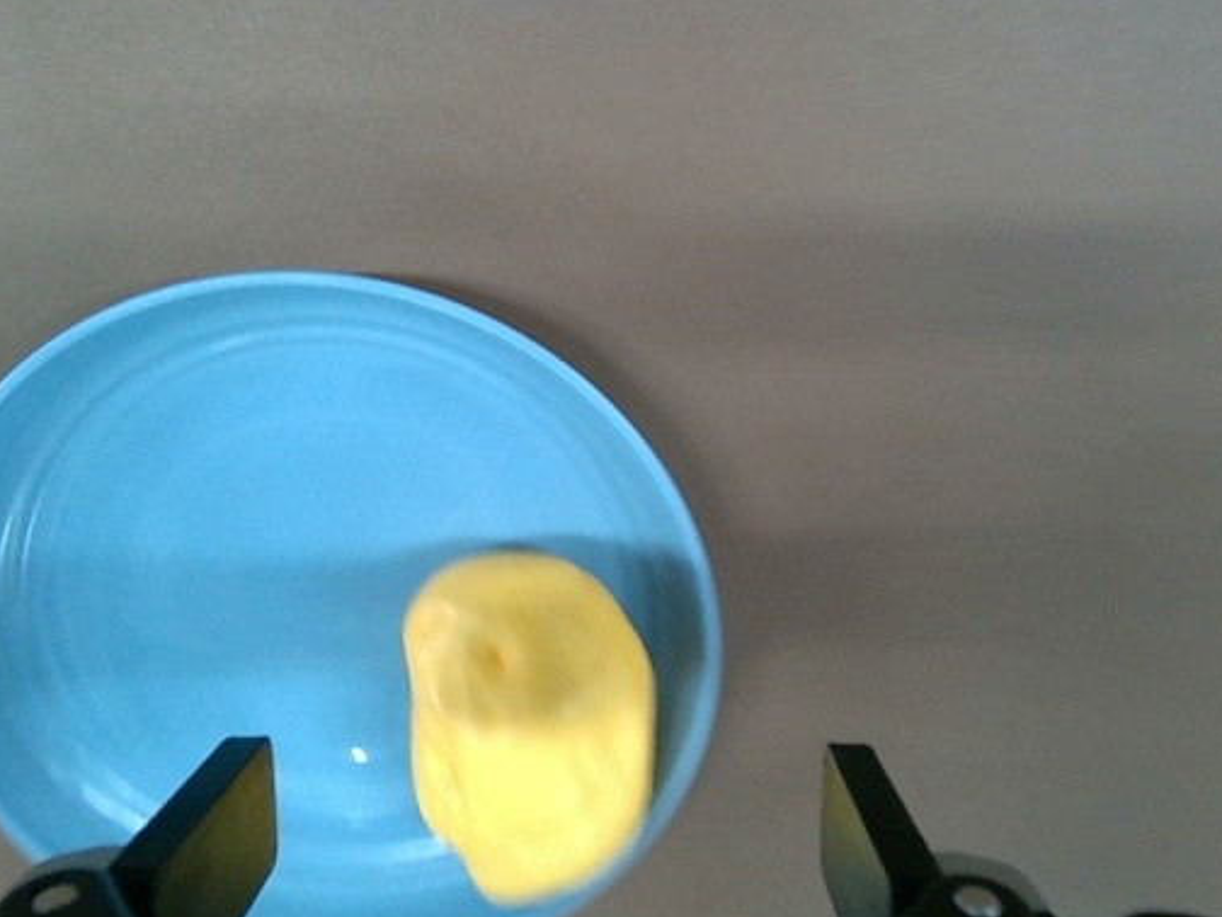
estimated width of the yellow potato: 59 mm.
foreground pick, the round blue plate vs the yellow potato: The yellow potato.
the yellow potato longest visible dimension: 85 mm.
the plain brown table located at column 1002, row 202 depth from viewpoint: 236 mm.
